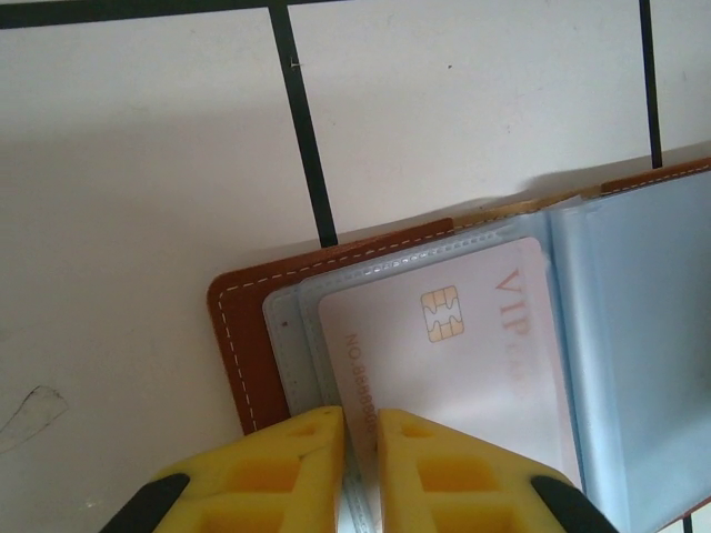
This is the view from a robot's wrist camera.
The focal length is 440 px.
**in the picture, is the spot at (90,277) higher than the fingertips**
yep

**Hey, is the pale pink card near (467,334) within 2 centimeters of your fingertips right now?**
nope

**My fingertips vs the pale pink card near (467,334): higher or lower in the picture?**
lower

